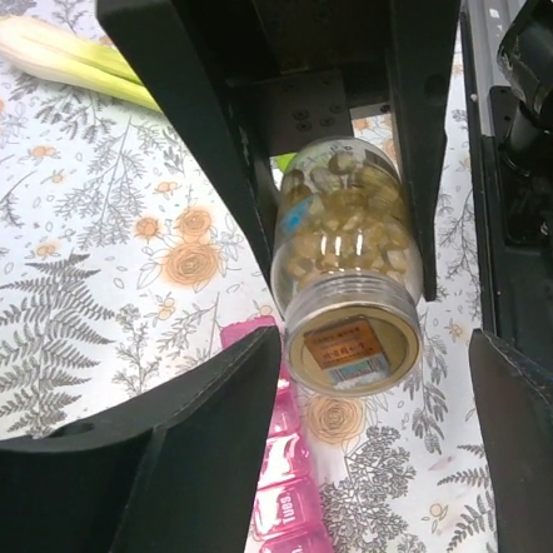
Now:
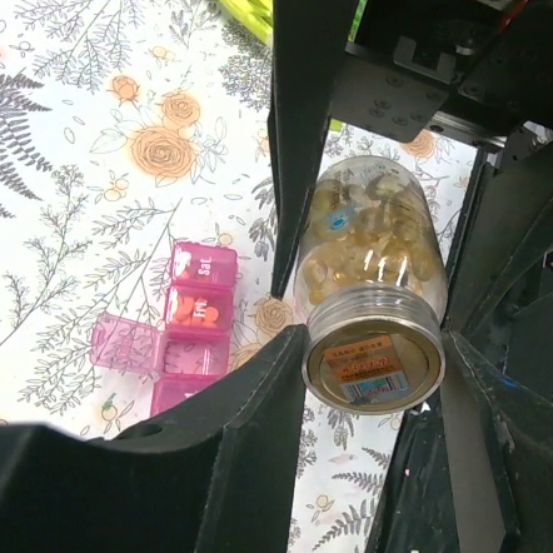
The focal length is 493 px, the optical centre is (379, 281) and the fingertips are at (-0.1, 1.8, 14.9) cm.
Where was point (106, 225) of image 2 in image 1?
[168, 340]
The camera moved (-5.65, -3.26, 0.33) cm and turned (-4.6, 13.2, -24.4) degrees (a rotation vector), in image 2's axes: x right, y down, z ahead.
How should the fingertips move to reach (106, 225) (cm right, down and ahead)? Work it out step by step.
Same point in image 1: (168, 340)
Lens distortion: small
With the camera's turn undone = (168, 340) rotated by (4.6, -13.2, 24.4) degrees = (21, 175)
Parallax in x = 21 - 106 = -85 px
Pixels from centre = 21 - 379 = -358 px
Depth = (focal length * move right - pixels from centre * move ahead) / parallax = (493 * (-5.65) - (-358) * 0.33) / (-85) = (-2785.45 - (-118.14)) / (-85) = -2667.31 / (-85) = 31.4 cm
Right of the camera ≈ -17.6 cm
Down from the camera ≈ -3.6 cm
From the fingertips = (right, down, depth) - fingertips = (-17.6, -3.6, 31.4) - (-0.1, 1.8, 14.9) = (-17.5, -5.4, 16.5) cm
Between the fingers? no
